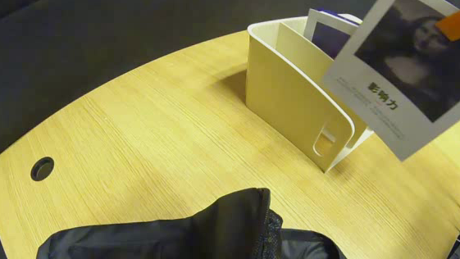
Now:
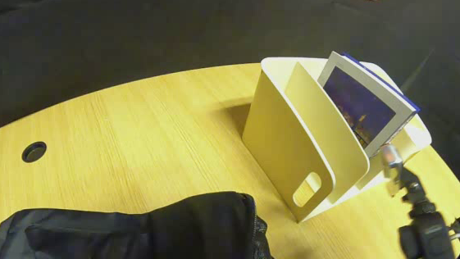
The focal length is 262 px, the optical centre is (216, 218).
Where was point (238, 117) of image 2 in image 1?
[236, 86]
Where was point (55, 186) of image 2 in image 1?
[75, 195]
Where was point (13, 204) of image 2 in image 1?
[39, 225]
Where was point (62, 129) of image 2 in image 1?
[63, 139]
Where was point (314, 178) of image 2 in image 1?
[328, 128]
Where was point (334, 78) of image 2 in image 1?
[319, 32]
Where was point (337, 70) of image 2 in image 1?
[319, 25]
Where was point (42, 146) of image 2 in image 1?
[48, 161]
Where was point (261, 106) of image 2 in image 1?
[257, 71]
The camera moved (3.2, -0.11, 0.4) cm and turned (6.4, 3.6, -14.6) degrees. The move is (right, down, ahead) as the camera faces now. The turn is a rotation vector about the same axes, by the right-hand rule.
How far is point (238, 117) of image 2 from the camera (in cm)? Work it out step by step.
Same point in image 1: (236, 86)
Lens distortion: too large to triangulate
Depth ~ 53.4 cm
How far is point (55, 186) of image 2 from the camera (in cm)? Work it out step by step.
Same point in image 1: (75, 195)
Lens distortion: too large to triangulate
Depth ~ 41.3 cm
